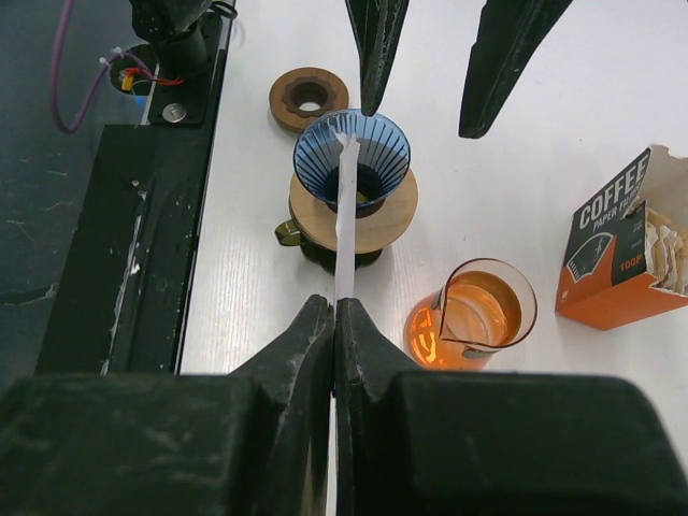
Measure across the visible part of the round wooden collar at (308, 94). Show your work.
Actual size ≈ 9.8 cm
Opposite edges: (272, 114), (338, 78)
Size in the image = √((338 - 272)² + (114 - 78)²) = 75 px
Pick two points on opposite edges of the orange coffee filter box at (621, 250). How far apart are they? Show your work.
Actual size ≈ 15.1 cm
Opposite edges: (621, 171), (621, 325)
Size in the image = 325 - 171 = 154 px
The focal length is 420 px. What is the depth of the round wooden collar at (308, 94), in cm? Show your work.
Distance = focal length · actual size / size in the image = 420 · 9.8 / 75 = 54.9 cm
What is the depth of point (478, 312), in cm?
41.9
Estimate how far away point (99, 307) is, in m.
0.43
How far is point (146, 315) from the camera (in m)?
0.44
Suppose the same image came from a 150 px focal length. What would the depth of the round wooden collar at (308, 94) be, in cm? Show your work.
Distance = focal length · actual size / size in the image = 150 · 9.8 / 75 = 19.6 cm
